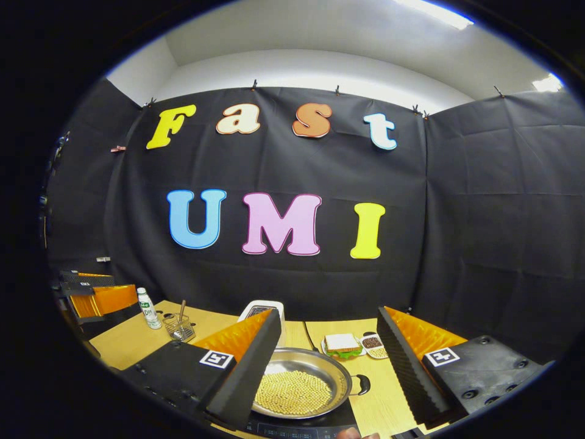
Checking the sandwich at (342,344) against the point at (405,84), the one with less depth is the sandwich at (342,344).
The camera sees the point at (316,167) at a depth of 98.8 centimetres.
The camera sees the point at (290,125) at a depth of 101.5 centimetres.
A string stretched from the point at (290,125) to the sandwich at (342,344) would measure 119.3 centimetres.
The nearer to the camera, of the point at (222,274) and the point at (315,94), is the point at (222,274).
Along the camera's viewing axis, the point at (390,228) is 95.6 centimetres out.
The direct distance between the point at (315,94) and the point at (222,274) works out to 134.9 centimetres.
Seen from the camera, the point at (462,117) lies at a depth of 72.4 centimetres.
